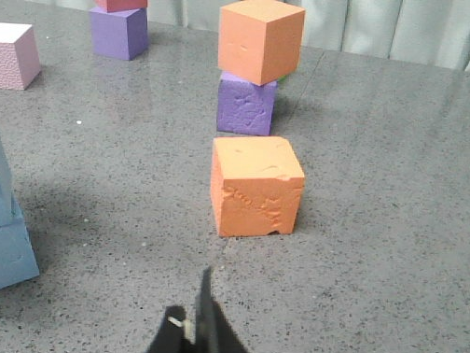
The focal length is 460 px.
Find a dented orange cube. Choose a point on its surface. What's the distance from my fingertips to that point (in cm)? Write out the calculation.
Where the fingertips would meet: at (197, 339), depth ≈ 11.7 cm
Dented orange cube: at (259, 30), depth ≈ 43.1 cm
Forward = object depth − fingertip depth = 43.1 − 11.7 = 31.4 cm
Right of the fingertips ≈ 6.6 cm
Down from the fingertips ≈ -20.2 cm
Distance = √(forward² + right² + down²) = √(31.4² + 6.6² + (-20.2)²) = 37.9 cm
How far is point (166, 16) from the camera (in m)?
0.77
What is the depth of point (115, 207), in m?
0.41
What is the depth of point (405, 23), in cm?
64.9
